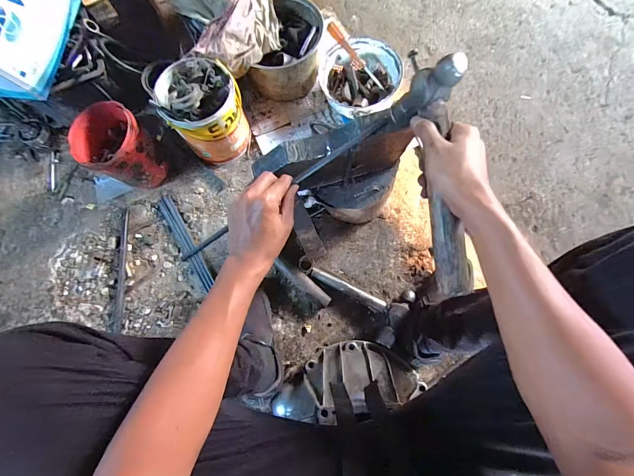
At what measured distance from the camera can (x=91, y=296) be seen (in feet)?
2.48

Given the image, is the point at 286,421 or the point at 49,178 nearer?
the point at 286,421

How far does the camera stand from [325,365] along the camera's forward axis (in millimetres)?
621

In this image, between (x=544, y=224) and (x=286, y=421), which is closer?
(x=286, y=421)

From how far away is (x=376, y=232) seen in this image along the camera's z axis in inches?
30.46

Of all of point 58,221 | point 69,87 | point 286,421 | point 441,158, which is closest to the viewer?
point 441,158

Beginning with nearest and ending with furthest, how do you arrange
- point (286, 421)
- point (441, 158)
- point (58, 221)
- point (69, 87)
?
point (441, 158) → point (286, 421) → point (69, 87) → point (58, 221)

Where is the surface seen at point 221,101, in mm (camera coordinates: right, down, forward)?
(-216, -310, 683)

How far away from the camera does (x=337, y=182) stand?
60.7cm

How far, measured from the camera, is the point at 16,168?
0.83m

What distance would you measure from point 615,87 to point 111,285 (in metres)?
1.49

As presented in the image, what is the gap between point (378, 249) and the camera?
0.76m

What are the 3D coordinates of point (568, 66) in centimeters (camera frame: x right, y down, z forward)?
(74.4, -50.8, 89.1)

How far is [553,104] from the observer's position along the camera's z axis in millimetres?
860

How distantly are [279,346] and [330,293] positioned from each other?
0.17 m

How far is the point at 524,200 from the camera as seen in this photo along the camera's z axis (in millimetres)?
782

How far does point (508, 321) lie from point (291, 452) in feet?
0.92

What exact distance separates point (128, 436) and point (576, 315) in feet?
1.29

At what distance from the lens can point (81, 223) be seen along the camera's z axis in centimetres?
79.7

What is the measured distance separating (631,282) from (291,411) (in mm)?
554

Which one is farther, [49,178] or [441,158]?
[49,178]

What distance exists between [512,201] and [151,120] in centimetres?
101.8

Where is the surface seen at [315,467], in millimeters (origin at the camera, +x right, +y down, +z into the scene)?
(-2, 260, 340)
